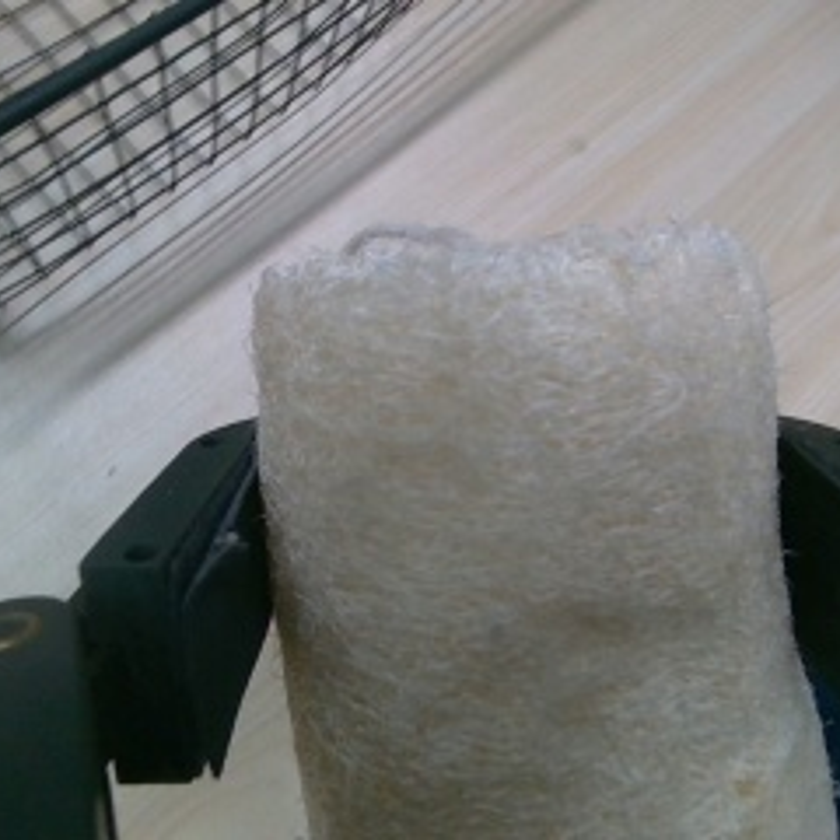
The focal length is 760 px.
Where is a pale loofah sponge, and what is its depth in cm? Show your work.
Pixel: (547, 691)
Endpoints: (273, 571), (774, 515)
Apparent size = √((774 - 273)² + (571 - 515)²) = 504 px
Actual size ≈ 5.3 cm
Depth = focal length × actual size / apparent size = 760 × 5.3 / 504 = 8.0 cm
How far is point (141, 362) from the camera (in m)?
0.199
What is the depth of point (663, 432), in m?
0.072
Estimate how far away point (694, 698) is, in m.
0.074
